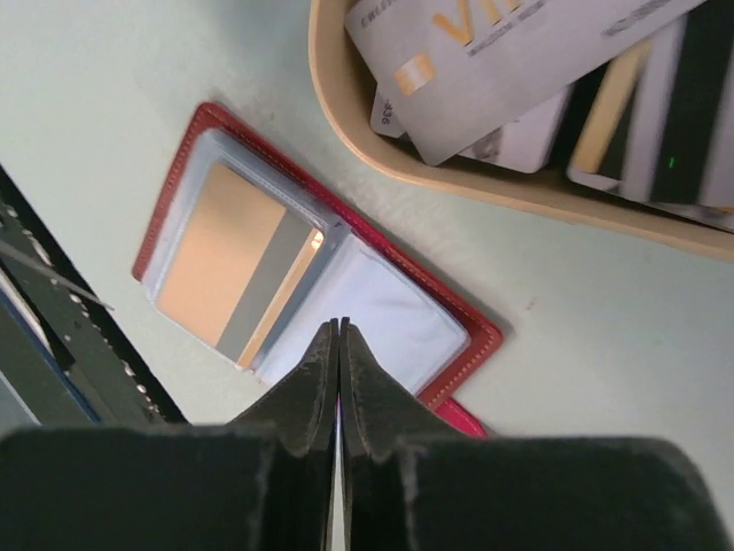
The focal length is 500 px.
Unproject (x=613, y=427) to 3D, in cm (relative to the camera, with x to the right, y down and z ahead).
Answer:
(9.5, 5.9, 19.4)

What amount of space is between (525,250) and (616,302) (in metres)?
0.036

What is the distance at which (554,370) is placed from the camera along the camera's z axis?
0.195 metres

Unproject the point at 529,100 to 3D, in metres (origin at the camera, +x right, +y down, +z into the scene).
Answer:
(0.045, -0.049, 0.141)

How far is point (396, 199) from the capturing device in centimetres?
19.4

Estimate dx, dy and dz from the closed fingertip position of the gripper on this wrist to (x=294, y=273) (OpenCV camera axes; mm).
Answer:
(-22, -18, 58)

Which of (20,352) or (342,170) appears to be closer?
(342,170)

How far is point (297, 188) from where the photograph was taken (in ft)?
0.661

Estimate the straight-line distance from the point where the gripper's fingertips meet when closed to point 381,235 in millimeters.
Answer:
63

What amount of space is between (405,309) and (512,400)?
2.33 inches

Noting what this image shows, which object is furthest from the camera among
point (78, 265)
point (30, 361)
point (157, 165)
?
point (30, 361)

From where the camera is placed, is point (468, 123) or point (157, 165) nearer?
point (468, 123)

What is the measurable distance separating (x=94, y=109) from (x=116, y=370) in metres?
0.153

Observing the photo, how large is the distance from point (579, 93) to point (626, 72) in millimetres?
13

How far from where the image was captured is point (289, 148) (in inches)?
8.02

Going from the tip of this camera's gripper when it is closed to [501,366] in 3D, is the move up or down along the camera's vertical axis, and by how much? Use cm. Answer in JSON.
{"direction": "down", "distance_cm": 2.0}

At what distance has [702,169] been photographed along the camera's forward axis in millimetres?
133

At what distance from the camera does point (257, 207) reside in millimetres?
200

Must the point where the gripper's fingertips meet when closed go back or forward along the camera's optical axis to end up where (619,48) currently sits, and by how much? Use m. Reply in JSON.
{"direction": "back", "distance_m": 0.020}

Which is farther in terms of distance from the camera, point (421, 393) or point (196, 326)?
point (196, 326)

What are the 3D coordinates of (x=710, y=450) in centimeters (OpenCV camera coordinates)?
(12.5, 6.4, 18.4)

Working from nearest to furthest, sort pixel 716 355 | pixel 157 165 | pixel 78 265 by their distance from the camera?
1. pixel 716 355
2. pixel 157 165
3. pixel 78 265

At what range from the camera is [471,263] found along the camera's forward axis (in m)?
0.192

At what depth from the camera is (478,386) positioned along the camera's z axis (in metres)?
0.210

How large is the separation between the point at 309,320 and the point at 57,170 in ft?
0.547

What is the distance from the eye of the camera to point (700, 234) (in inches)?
5.24

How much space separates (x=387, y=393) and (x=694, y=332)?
135 millimetres
